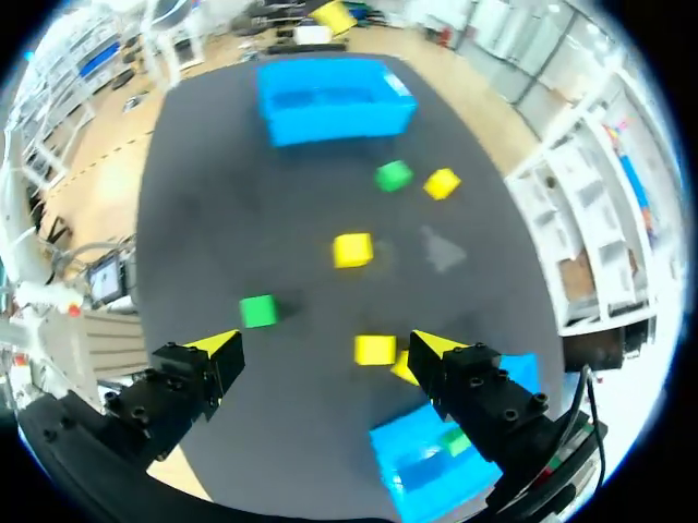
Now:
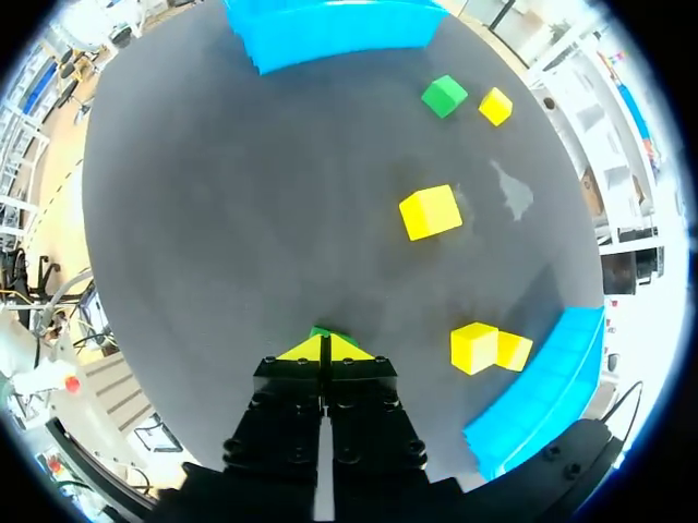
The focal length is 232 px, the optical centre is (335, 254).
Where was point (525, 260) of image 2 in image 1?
[441, 302]
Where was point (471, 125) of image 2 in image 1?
[413, 198]
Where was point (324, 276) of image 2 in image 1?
[280, 278]
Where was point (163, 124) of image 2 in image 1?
[209, 162]
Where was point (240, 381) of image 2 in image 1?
[212, 332]
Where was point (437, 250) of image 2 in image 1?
[358, 279]
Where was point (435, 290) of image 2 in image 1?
[350, 304]
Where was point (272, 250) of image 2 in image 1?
[255, 257]
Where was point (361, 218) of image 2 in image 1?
[311, 250]
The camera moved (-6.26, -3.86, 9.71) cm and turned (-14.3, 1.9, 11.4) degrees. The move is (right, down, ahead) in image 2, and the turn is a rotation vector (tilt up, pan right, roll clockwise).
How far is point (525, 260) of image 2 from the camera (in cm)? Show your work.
Match in image 1: (441, 302)
Lens distortion: too large to triangulate
Estimated depth ≈ 17.1 cm
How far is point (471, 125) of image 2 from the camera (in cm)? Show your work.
Match in image 1: (413, 198)
Lens distortion: too large to triangulate
Estimated depth ≈ 17.7 cm
